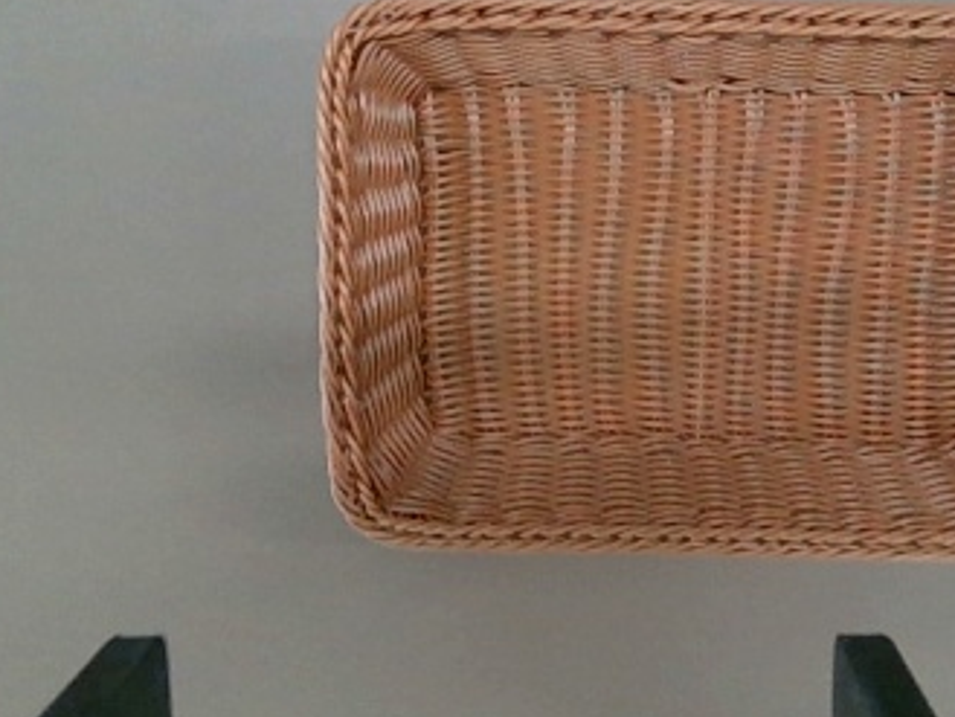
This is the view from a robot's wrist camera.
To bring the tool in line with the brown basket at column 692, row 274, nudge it right.
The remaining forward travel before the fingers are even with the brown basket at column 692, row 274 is 38.0 cm.
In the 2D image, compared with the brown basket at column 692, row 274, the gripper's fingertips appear lower.
